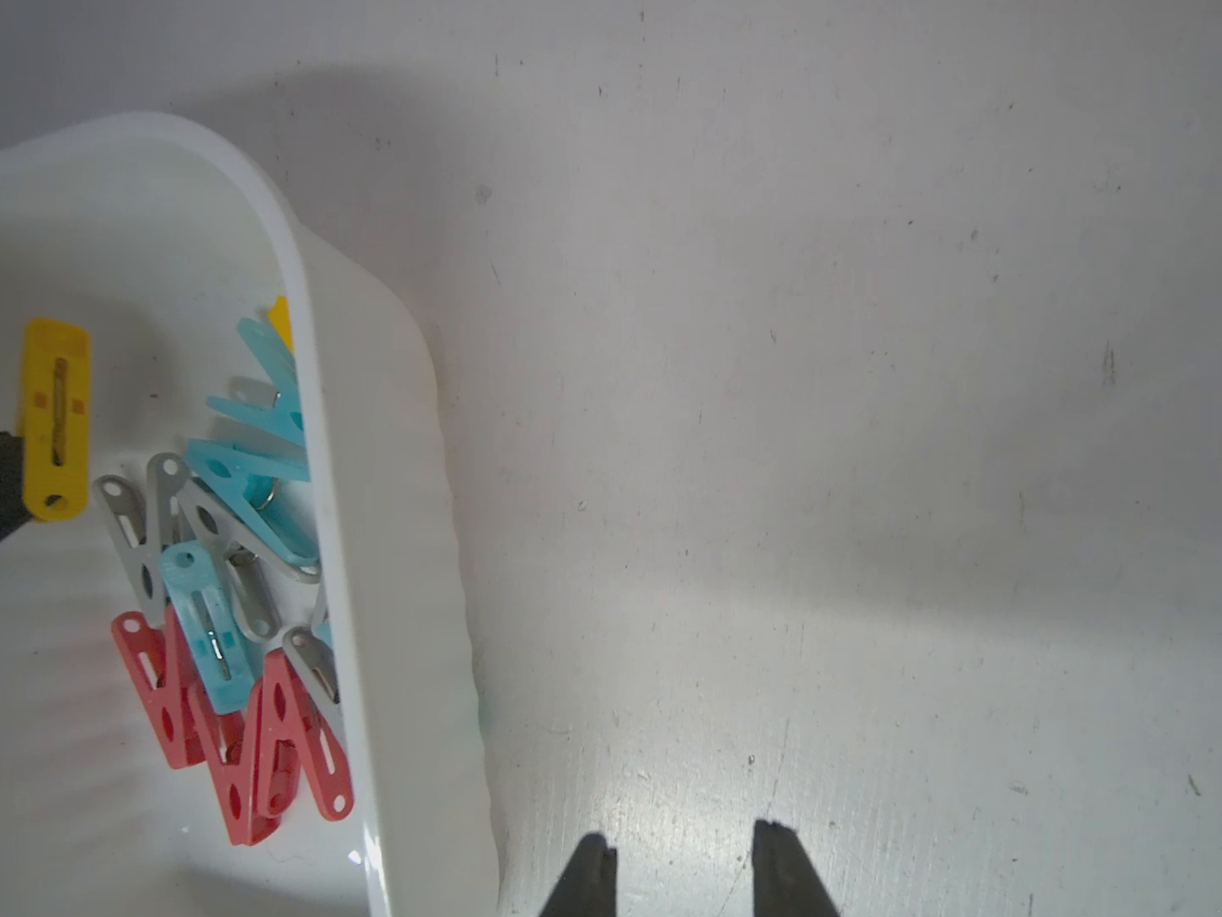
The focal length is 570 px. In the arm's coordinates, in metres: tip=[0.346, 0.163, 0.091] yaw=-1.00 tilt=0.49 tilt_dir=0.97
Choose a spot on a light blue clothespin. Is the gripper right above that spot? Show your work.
Light blue clothespin: at (190, 573)
Going straight down, the gripper lands at: (689, 695)
Offset right in the image ~ -0.157 m
Offset up in the image ~ 0.032 m
Image right, in the arm's axes = (cos(yaw), sin(yaw)) = (cos(-1.00), sin(-1.00)) = (0.540, -0.841)
Image up, in the arm's axes = (-sin(yaw), cos(yaw)) = (0.841, 0.540)
Move = offset right * image right + offset up * image up = -0.157 * (0.540, -0.841) + 0.032 * (0.841, 0.540) = (-0.058, 0.149) m
Goal = tip + move = (0.346, 0.163) + (-0.058, 0.149) = (0.288, 0.312) m
Length of the move = sqrt((-0.058)**2 + 0.149**2) = 0.160 m
Lined up (within 0.02 m)? 0.160 >= 0.02, so no
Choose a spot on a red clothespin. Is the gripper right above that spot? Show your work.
Red clothespin: at (156, 658)
Going straight down, the gripper lands at: (689, 695)
Offset right in the image ~ -0.185 m
Offset up in the image ~ 0.002 m
Image right, in the arm's axes = (cos(yaw), sin(yaw)) = (cos(-1.00), sin(-1.00)) = (0.540, -0.841)
Image up, in the arm's axes = (-sin(yaw), cos(yaw)) = (0.841, 0.540)
Move = offset right * image right + offset up * image up = -0.185 * (0.540, -0.841) + 0.002 * (0.841, 0.540) = (-0.098, 0.157) m
Goal = tip + move = (0.346, 0.163) + (-0.098, 0.157) = (0.248, 0.320) m
Length of the move = sqrt((-0.098)**2 + 0.157**2) = 0.185 m
Lined up (within 0.02 m)? 0.185 >= 0.02, so no
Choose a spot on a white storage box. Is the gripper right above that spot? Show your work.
White storage box: at (66, 886)
Going straight down, the gripper lands at: (689, 695)
Offset right in the image ~ -0.197 m
Offset up in the image ~ -0.062 m
Image right, in the arm's axes = (cos(yaw), sin(yaw)) = (cos(-1.00), sin(-1.00)) = (0.540, -0.841)
Image up, in the arm's axes = (-sin(yaw), cos(yaw)) = (0.841, 0.540)
Move = offset right * image right + offset up * image up = -0.197 * (0.540, -0.841) + (-0.062) * (0.841, 0.540) = (-0.159, 0.132) m
Goal = tip + move = (0.346, 0.163) + (-0.159, 0.132) = (0.187, 0.295) m
Length of the move = sqrt((-0.159)**2 + 0.132**2) = 0.207 m
Lined up (within 0.02 m)? 0.207 >= 0.02, so no
